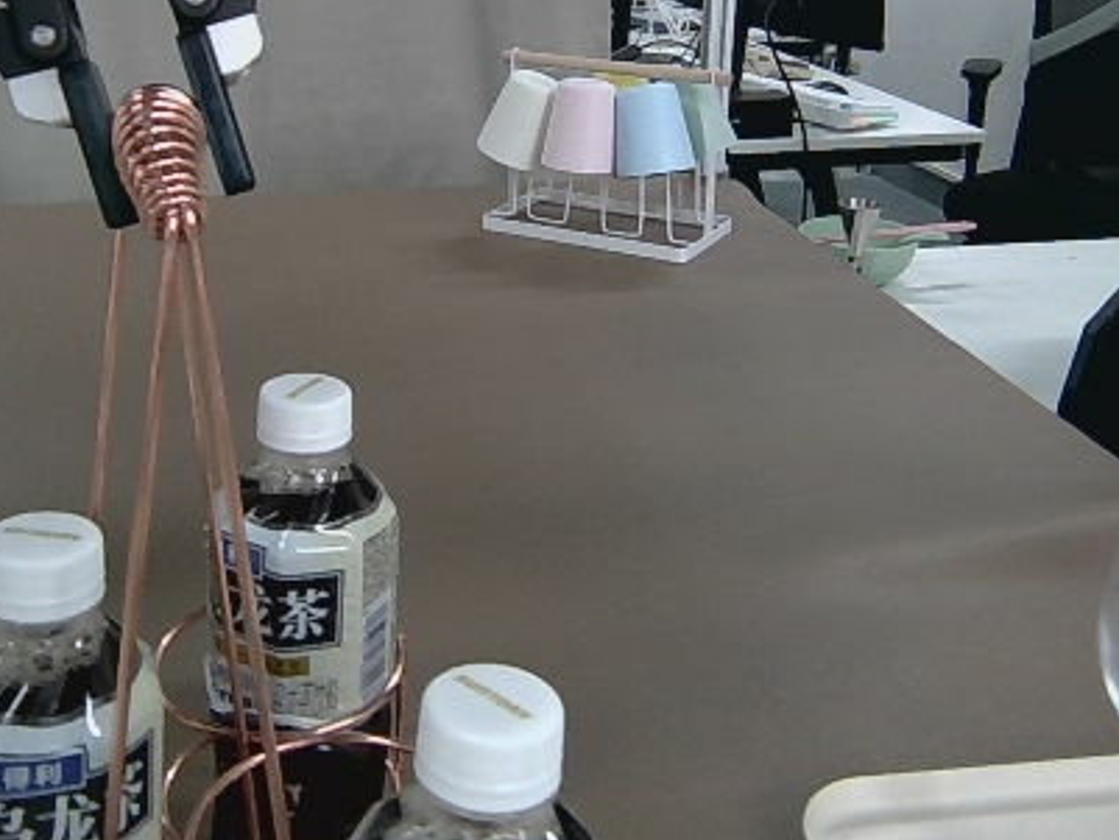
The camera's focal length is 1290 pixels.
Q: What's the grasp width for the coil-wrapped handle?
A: Width-wise, the coil-wrapped handle comes in at 0.019 m.
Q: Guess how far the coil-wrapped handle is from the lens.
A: The coil-wrapped handle appears at a camera distance of 0.283 m.
